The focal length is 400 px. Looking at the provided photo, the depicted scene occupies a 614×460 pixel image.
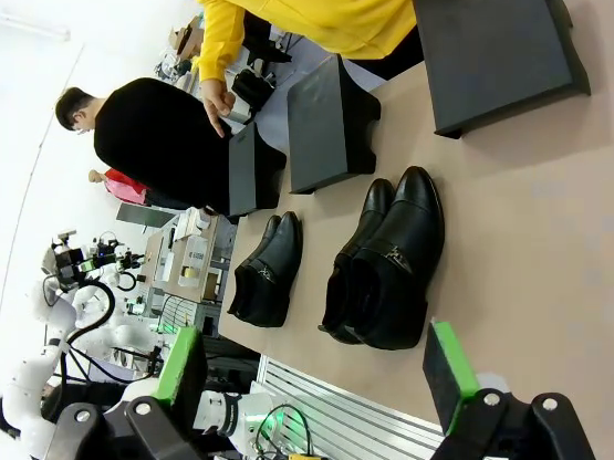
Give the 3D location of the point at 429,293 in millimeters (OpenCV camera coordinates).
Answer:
(171, 89, 537)

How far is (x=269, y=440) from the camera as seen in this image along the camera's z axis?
99.8 cm

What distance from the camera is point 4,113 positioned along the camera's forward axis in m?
4.283

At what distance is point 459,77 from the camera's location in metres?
0.476

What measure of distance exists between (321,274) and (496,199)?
0.408 m

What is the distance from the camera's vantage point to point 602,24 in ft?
1.161

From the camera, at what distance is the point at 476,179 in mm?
512

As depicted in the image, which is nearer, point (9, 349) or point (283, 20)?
point (283, 20)

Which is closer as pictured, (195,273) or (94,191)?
(195,273)

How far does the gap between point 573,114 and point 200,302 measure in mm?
2065

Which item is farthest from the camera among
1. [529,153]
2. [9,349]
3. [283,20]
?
[9,349]

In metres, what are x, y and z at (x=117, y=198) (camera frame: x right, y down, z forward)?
(-2.707, -0.444, 5.290)

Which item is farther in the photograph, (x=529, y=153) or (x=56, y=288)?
(x=56, y=288)

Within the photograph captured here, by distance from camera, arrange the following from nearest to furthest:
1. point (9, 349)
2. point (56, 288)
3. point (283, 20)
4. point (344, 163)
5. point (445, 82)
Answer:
point (445, 82) < point (344, 163) < point (283, 20) < point (56, 288) < point (9, 349)

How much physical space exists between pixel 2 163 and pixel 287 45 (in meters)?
4.135

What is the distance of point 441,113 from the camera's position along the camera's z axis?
0.504 m

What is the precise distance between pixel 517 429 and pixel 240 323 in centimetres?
105.1

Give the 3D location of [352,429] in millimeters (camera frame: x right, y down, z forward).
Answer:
(98, 430, 786)

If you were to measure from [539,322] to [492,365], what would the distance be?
77 mm

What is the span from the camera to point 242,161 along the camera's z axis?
113.1 cm

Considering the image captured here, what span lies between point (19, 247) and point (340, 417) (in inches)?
214.69

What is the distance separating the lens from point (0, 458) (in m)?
2.766

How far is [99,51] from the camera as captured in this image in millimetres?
4987
